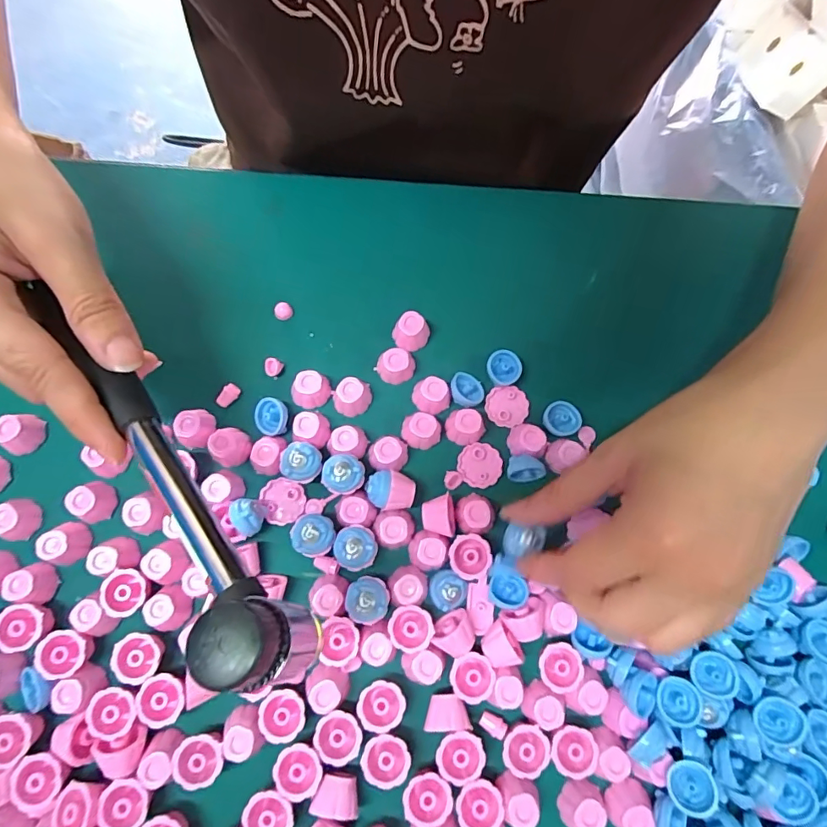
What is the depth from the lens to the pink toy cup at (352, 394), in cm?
25.8
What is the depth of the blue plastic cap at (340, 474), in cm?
23.7
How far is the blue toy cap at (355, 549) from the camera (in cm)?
22.8
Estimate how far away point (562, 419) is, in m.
0.258
